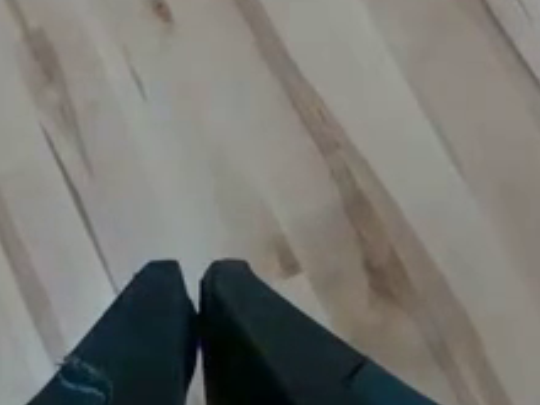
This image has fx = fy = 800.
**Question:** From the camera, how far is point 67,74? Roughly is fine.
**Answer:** approx. 41 centimeters

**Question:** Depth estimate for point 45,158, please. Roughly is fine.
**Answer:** approx. 40 centimeters

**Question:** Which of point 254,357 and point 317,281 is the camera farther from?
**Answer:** point 317,281

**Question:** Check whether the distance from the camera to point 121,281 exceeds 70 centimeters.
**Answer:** no

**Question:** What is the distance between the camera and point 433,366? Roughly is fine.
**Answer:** approx. 39 centimeters

